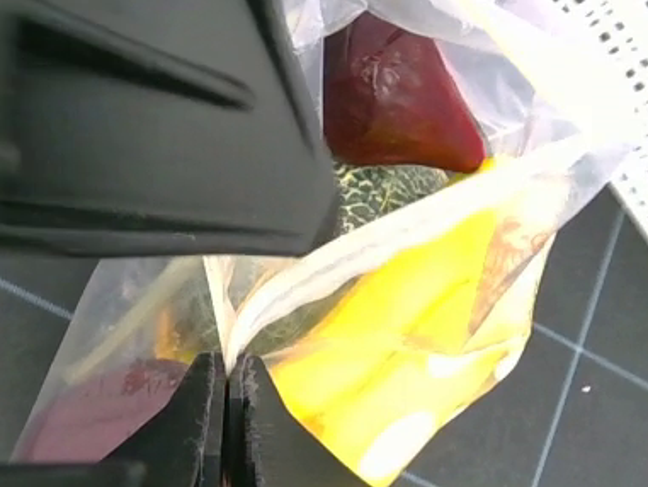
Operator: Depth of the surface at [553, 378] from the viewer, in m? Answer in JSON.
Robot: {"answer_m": 0.39}
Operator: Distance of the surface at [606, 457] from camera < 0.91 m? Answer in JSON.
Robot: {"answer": true}
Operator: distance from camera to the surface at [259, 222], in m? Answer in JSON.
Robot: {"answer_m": 0.11}
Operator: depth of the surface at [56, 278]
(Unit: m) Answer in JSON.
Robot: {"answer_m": 0.31}
